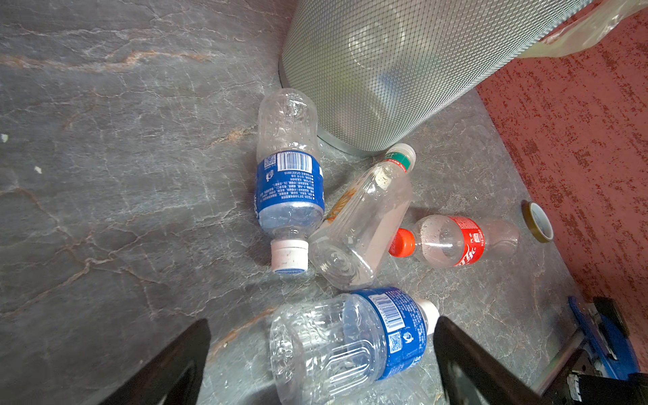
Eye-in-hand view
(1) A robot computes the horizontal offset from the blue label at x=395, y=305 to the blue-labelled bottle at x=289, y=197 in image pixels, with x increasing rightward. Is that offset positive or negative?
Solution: negative
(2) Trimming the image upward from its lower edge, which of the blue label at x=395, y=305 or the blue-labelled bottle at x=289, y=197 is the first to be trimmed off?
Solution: the blue label
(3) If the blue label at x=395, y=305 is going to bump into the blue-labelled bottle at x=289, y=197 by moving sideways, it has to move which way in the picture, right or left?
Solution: left
